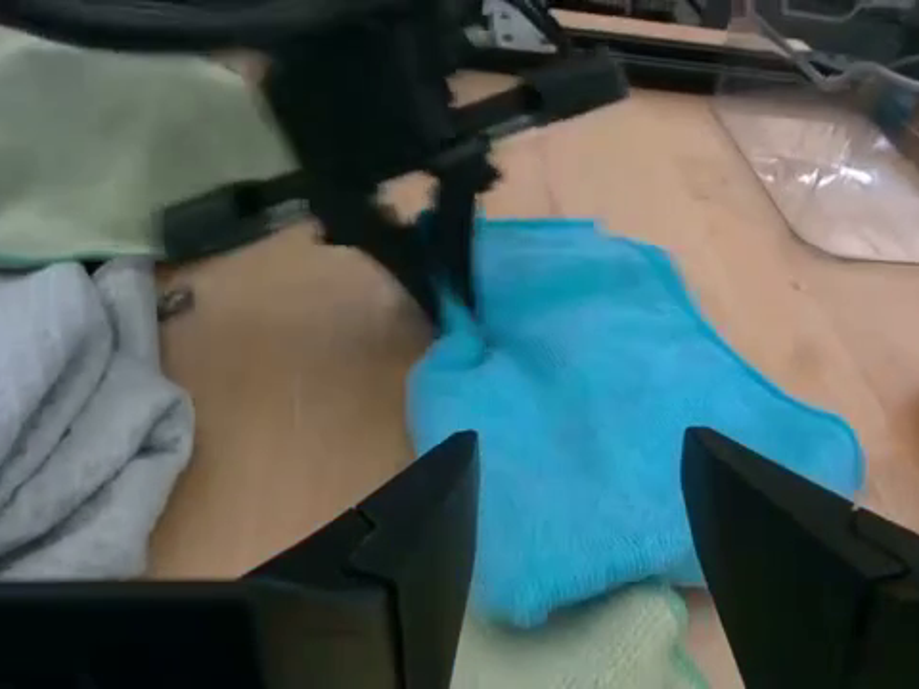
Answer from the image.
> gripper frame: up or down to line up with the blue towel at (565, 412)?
down
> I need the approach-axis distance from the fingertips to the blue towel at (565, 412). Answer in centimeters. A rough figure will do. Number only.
12
